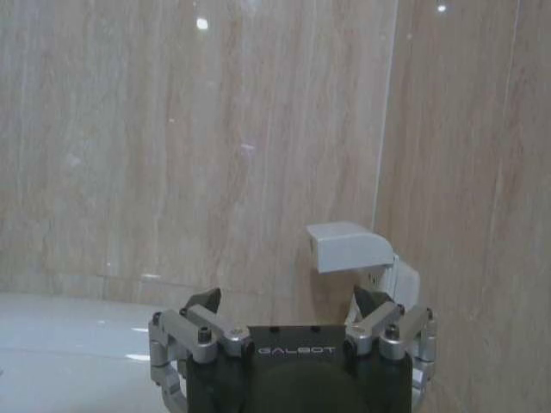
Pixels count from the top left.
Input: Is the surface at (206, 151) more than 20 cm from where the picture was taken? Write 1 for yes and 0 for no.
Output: 1
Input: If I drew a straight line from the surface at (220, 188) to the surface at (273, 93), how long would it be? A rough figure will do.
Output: 15 cm
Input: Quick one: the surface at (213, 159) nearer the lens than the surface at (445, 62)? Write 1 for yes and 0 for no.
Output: 0
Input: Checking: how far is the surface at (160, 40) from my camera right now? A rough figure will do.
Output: 47 cm
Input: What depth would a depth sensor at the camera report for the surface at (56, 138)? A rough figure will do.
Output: 45 cm
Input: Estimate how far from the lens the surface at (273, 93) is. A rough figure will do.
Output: 48 cm
